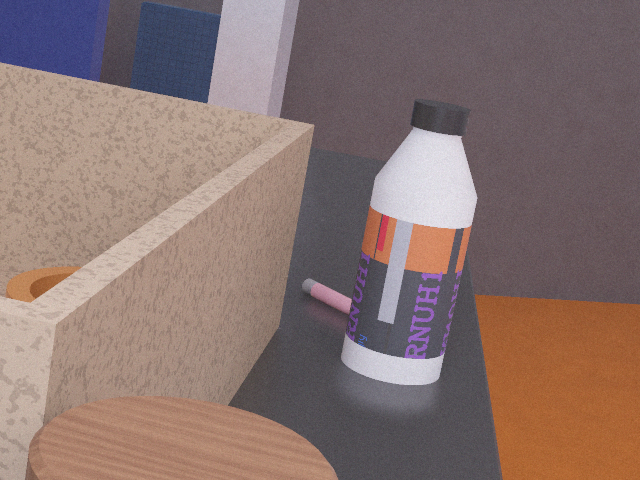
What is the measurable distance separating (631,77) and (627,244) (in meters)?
0.504

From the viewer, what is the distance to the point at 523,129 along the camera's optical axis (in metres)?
3.323

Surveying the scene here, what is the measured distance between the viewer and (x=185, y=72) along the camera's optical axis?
2711 millimetres

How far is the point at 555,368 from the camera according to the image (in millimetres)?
2889

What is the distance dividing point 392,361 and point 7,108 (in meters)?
0.262

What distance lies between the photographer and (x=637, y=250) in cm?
358.9

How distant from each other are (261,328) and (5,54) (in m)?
1.607

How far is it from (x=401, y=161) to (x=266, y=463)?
1.226 ft

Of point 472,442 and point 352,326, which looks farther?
point 352,326

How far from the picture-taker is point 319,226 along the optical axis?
3.163ft

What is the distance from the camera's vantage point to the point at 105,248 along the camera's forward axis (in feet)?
2.272

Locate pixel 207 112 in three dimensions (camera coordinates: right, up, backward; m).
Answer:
(-0.063, 0.071, -0.666)

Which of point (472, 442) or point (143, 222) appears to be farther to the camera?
point (143, 222)

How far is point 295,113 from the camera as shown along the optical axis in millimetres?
3063

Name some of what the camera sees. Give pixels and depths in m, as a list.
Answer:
- bottle (413,252): 0.622 m

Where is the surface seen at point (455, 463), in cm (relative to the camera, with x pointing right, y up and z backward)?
(6.2, -10.3, -55.0)

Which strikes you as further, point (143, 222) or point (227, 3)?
point (227, 3)

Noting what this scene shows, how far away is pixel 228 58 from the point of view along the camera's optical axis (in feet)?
5.595
